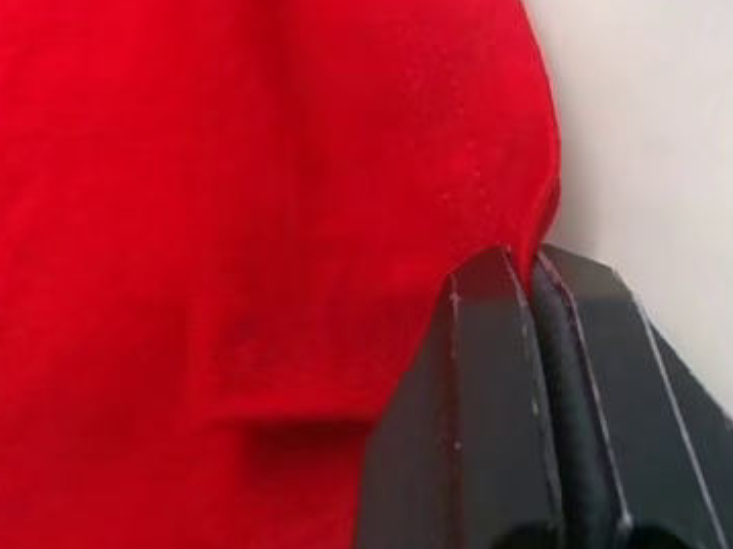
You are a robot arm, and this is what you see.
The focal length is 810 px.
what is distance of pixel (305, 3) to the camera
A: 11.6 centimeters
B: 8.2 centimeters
A: 11.6 centimeters
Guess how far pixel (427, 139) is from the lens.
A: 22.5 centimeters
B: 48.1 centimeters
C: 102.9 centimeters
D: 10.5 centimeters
D: 10.5 centimeters
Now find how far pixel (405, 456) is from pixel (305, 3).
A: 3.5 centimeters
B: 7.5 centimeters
B: 7.5 centimeters
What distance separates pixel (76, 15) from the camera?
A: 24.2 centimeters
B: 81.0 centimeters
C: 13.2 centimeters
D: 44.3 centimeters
C: 13.2 centimeters
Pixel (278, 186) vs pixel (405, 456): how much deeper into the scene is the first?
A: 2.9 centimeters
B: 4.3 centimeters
B: 4.3 centimeters
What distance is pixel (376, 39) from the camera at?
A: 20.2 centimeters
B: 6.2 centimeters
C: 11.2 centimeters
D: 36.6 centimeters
C: 11.2 centimeters
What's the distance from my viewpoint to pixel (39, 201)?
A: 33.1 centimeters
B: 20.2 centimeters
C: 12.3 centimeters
C: 12.3 centimeters
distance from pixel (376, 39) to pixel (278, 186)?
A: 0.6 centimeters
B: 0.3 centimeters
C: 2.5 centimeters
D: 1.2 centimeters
C: 2.5 centimeters
